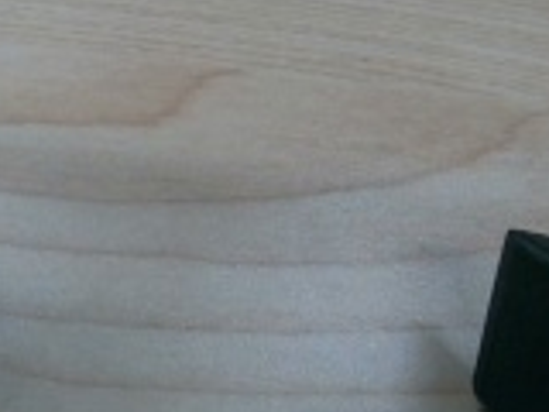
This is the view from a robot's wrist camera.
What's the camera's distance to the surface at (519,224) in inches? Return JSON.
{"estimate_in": 4.9}
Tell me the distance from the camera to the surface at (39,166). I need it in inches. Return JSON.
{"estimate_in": 4.5}
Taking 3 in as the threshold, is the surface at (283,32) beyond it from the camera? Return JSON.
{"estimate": true}
